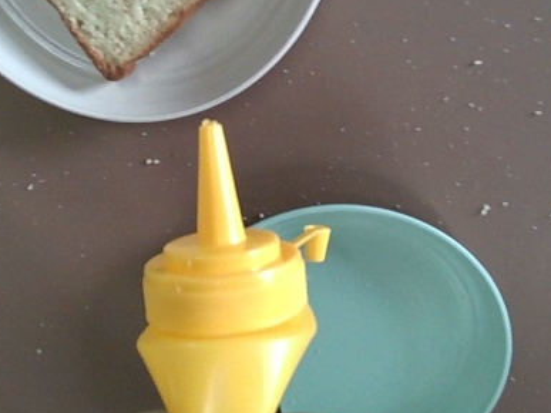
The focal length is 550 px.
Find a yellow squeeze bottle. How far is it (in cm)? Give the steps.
Location: (225, 339)
Opposite edges: (145, 308), (300, 357)
Span in pixels = √((300 − 145)² + (357 − 308)²) = 163 px
True span ≈ 3.5 cm
Depth = focal length × true span ÷ span in pixels = 550 × 3.5 ÷ 163 = 11.8 cm
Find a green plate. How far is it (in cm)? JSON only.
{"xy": [409, 353], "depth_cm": 34.3}
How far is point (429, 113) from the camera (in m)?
0.290
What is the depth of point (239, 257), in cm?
11.7
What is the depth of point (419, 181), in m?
0.304
